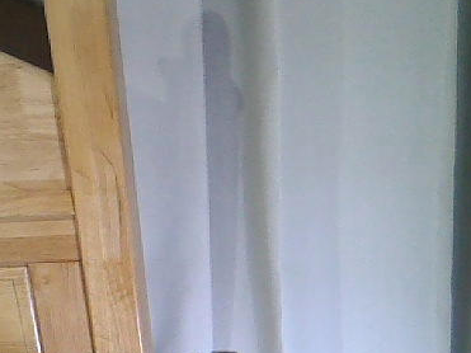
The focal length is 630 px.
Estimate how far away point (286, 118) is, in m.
0.742
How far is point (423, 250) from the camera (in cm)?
81.0
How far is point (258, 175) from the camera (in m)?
0.768
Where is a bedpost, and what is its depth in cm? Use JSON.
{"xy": [102, 217], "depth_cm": 70.1}
